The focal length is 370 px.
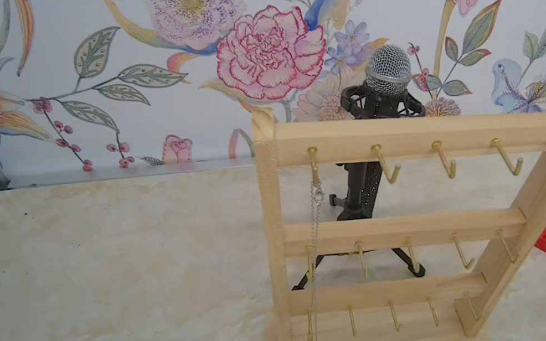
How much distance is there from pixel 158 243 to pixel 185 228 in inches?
1.49

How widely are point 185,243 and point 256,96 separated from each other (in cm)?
23.1

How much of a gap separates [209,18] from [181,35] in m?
0.043

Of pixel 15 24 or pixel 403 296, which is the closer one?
pixel 403 296

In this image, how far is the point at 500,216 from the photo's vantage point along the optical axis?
274 mm

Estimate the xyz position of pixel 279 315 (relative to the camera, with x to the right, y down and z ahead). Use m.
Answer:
(0.008, 0.121, 0.326)

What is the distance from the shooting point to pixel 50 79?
0.579m

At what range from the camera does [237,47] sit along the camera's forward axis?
1.815ft

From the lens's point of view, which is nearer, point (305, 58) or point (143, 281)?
point (143, 281)

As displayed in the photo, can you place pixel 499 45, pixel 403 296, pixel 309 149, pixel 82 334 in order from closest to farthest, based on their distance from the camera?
1. pixel 309 149
2. pixel 403 296
3. pixel 82 334
4. pixel 499 45

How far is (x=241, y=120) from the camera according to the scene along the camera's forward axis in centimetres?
62.3

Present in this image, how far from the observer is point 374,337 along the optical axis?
0.386 meters

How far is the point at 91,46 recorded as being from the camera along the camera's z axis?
55.2cm

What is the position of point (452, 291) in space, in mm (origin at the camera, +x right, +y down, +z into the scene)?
(177, 111, 334)

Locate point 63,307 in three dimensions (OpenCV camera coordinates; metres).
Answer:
(-0.235, 0.151, 0.472)

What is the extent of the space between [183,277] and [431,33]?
0.478 metres

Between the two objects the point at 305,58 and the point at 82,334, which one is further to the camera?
the point at 305,58

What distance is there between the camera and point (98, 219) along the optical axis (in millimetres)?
569

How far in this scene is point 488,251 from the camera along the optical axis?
12.80 inches

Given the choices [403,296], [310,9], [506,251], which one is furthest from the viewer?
[310,9]

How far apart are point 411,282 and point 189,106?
0.413 m

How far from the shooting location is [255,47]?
21.77 inches

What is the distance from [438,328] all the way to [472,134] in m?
0.260
